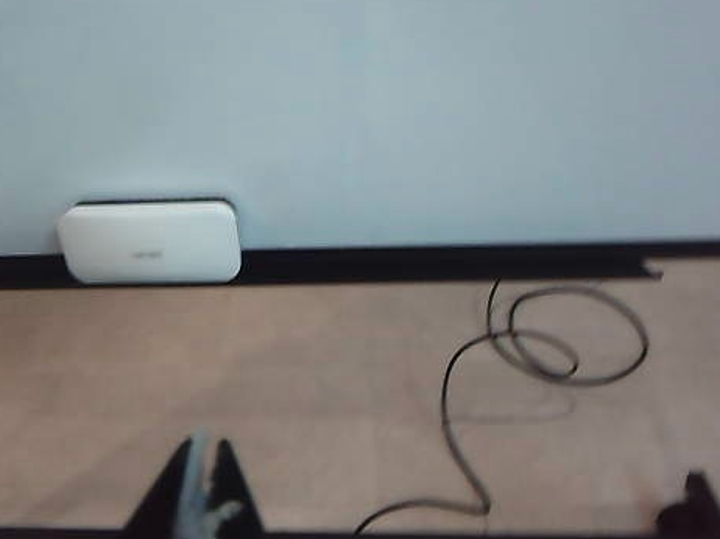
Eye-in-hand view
how much to nudge the hand left or right for the whiteboard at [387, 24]
(in m) A rough figure will do. Format: JSON Count right as positive.
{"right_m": 0.07}

